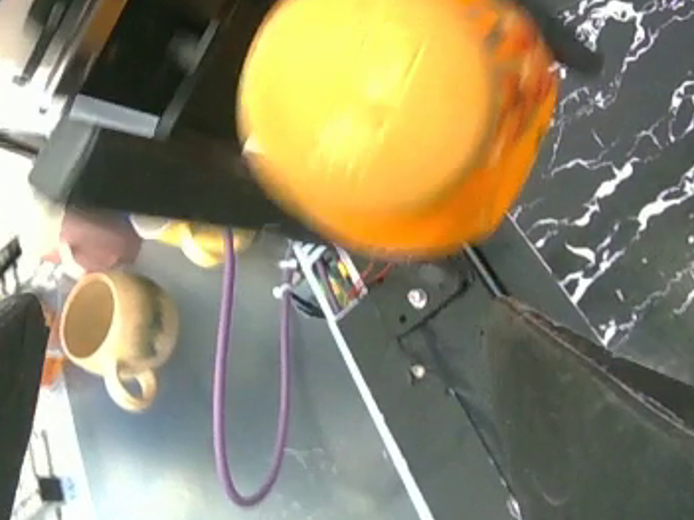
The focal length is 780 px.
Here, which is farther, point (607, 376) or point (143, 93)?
point (143, 93)

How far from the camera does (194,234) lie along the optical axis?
0.641 meters

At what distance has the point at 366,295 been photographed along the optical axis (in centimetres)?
63.2

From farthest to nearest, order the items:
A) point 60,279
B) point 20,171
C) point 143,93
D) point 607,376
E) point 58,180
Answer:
1. point 20,171
2. point 60,279
3. point 143,93
4. point 58,180
5. point 607,376

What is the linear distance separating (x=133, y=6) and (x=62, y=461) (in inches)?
29.94

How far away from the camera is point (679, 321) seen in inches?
19.43

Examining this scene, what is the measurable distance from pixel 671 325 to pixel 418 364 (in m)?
0.176

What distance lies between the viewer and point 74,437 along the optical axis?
0.820m

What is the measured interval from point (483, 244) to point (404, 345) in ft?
0.315

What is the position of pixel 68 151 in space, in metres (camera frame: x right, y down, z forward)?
(-0.056, -0.022, 0.149)

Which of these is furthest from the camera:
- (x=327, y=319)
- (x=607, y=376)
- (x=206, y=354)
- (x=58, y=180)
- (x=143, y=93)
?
(x=206, y=354)

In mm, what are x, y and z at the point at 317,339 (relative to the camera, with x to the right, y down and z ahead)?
(-26, 65, 654)

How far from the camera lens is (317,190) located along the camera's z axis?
0.118 metres

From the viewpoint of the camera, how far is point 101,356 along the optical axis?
0.685 meters

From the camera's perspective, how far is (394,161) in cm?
11.3

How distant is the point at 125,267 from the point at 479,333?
40.3 cm

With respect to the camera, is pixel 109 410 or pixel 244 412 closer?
pixel 244 412

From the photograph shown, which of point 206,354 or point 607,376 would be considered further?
point 206,354

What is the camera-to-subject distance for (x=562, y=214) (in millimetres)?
556

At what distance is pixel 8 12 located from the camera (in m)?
0.142

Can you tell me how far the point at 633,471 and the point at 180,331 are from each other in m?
0.691

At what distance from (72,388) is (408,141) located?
813 millimetres

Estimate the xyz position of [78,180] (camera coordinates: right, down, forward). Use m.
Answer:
(-0.054, -0.016, 0.150)
